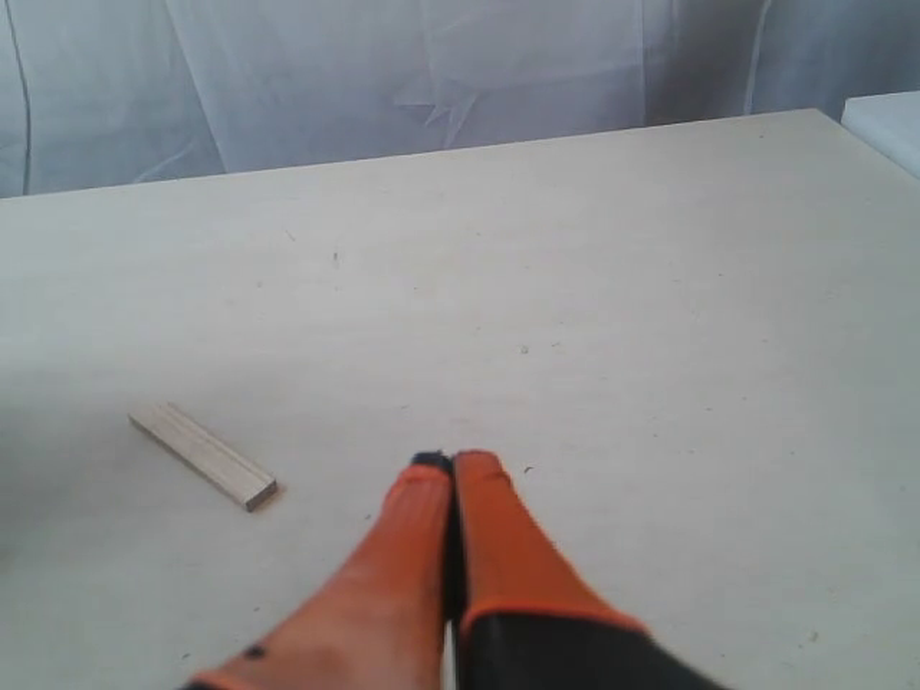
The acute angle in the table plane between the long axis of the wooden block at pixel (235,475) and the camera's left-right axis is 39 degrees.
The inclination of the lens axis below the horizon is 38 degrees.
